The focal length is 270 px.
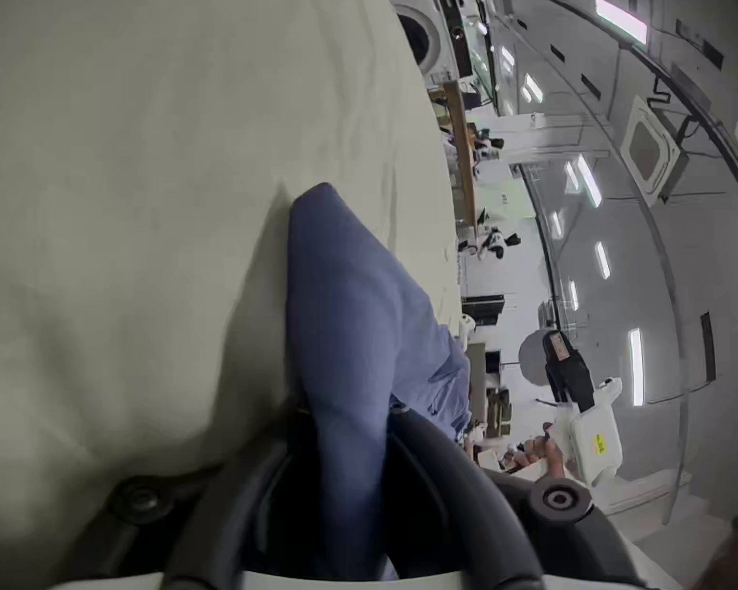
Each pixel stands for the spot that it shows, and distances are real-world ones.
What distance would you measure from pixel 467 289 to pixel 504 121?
14.822 feet

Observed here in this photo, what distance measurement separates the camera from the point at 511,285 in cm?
491.9

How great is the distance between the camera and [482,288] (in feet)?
16.423

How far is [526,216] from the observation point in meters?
4.633

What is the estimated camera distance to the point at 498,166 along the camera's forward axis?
6.043 meters

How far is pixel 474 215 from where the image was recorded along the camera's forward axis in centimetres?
231.7

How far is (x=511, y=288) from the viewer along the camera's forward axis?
4921 mm

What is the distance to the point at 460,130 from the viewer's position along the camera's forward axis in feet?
4.894

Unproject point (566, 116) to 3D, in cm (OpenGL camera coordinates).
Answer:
(517.1, 434.4, -478.5)

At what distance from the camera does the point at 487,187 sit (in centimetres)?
517.0

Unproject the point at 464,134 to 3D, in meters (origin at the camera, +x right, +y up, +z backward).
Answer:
(0.640, 1.018, -1.500)

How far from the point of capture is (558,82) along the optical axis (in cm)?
487.5

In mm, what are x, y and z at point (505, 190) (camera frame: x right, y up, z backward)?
(2909, 2127, -5028)
